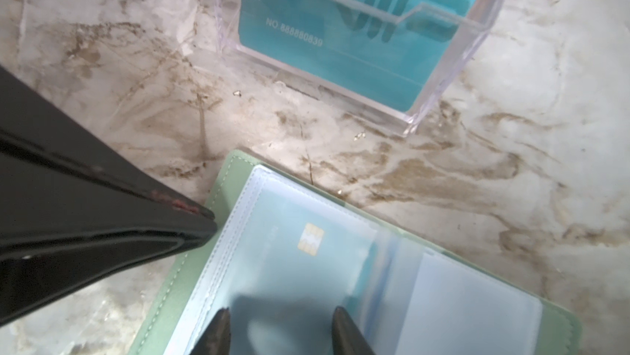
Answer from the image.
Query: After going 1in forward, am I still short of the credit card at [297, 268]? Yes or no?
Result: no
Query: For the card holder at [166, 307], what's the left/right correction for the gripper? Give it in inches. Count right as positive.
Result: -1.8
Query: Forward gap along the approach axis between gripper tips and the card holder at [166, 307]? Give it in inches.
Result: 0.3
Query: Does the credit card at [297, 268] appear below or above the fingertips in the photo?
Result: above
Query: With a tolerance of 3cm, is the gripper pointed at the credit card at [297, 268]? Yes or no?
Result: yes
